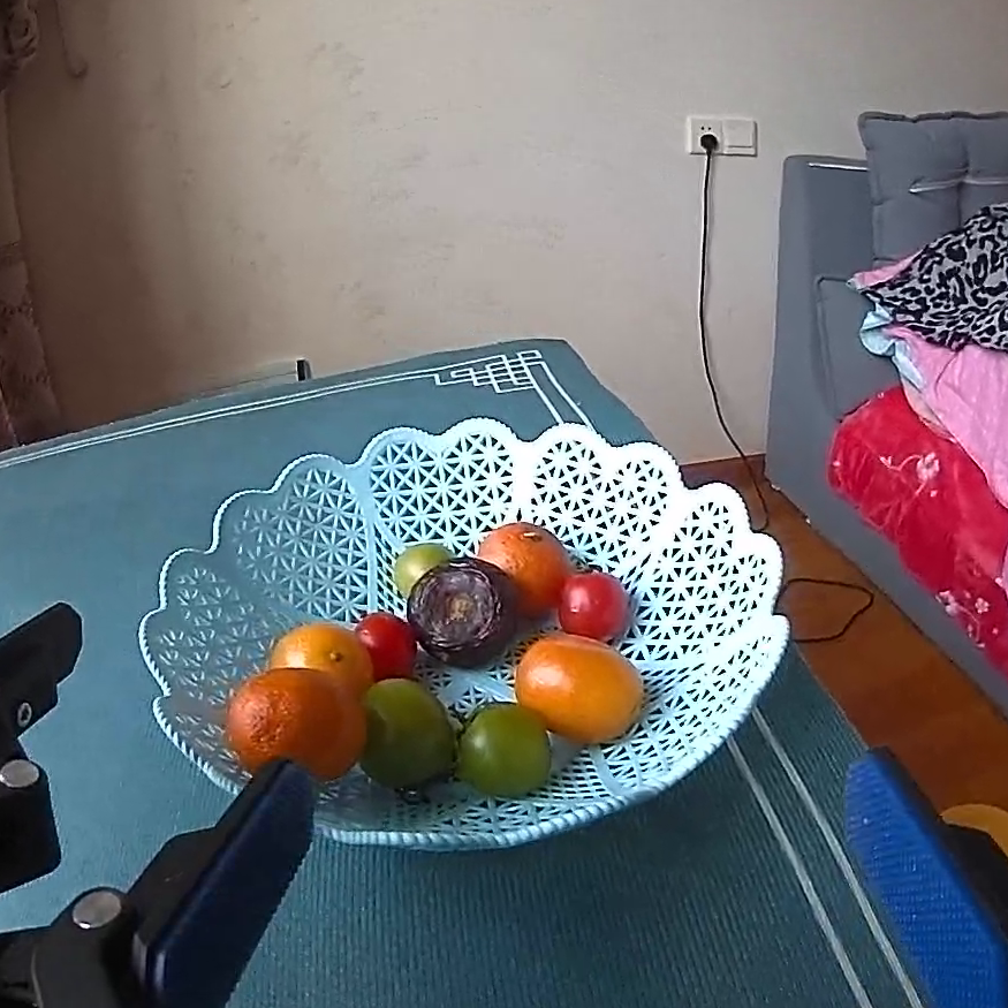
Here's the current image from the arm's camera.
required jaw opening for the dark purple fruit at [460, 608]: 4.0 centimetres
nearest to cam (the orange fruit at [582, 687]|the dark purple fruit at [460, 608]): the orange fruit
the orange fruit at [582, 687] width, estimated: 4.2 centimetres
